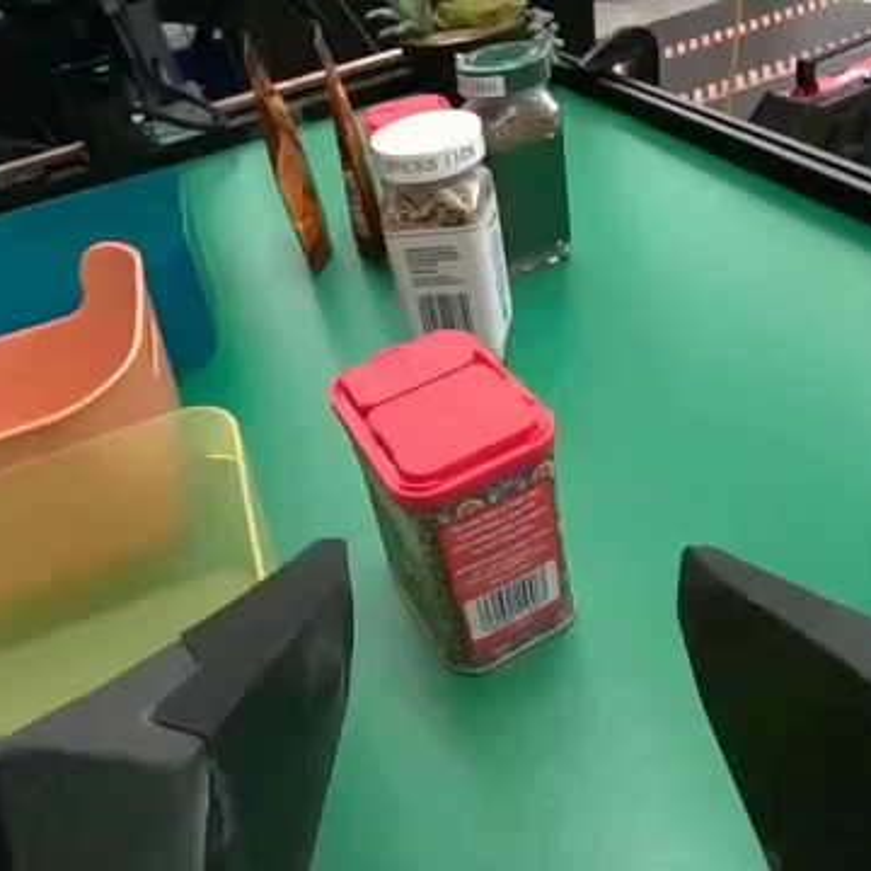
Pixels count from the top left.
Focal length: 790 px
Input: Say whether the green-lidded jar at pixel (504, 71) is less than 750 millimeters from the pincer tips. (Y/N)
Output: Y
